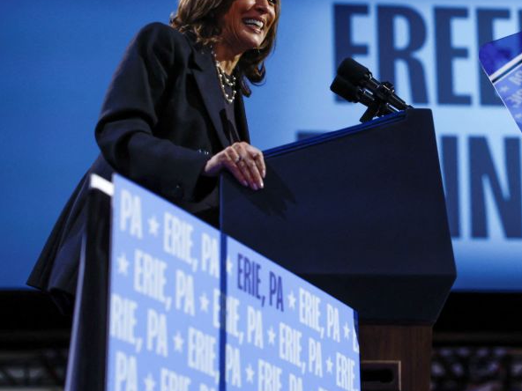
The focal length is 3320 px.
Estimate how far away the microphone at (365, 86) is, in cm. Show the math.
Edge pixels: (343, 59), (393, 114)
Physical span parallel to the image plane ≈ 16.6 cm
Span in the image = √((393 − 343)² + (114 − 59)²) = 74 px
Distance = focal length × physical span / span in the image = 3320 × 16.6 / 74 = 744.8 cm
